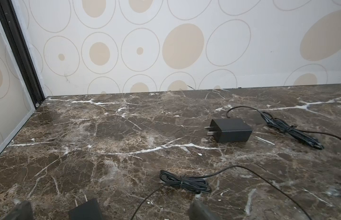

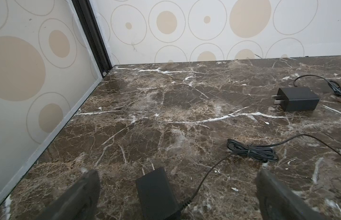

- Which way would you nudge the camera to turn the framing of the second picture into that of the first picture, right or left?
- Right.
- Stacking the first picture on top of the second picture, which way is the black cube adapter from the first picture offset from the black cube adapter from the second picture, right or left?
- Left.
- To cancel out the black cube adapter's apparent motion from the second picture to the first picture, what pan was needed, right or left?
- Left.
